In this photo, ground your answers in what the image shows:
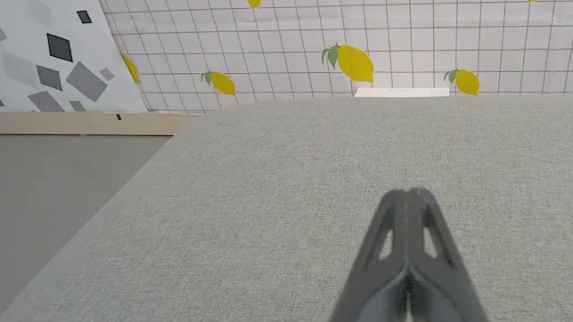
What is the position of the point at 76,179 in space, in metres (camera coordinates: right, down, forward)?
(-0.524, 0.048, 1.252)

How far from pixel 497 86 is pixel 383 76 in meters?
0.266

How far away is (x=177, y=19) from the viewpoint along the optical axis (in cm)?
109.4

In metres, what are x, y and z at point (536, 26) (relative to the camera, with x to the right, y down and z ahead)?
(0.517, -0.288, 0.829)

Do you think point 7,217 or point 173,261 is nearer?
point 173,261

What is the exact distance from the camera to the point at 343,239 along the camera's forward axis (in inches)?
12.26

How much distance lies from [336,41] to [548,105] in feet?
2.101

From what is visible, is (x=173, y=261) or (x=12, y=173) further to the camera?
(x=12, y=173)

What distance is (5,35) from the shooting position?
1.276m

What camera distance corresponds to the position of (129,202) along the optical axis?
0.437 metres

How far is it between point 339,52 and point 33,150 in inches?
37.89

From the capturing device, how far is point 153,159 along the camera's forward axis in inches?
19.85

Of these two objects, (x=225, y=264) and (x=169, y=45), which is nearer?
(x=225, y=264)

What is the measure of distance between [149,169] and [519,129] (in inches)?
14.64

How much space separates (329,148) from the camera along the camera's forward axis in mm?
417

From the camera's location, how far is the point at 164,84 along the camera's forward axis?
3.997 feet

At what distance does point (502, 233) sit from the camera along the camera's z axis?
275 mm

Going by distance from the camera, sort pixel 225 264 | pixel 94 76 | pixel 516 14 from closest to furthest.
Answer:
pixel 225 264, pixel 516 14, pixel 94 76

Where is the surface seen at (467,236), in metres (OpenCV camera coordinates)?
(0.123, 0.052, 0.281)

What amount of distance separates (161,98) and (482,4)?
83.9 cm

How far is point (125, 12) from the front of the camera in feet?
3.697

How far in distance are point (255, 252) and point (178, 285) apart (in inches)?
2.19

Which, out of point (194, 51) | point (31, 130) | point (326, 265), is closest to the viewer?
point (326, 265)
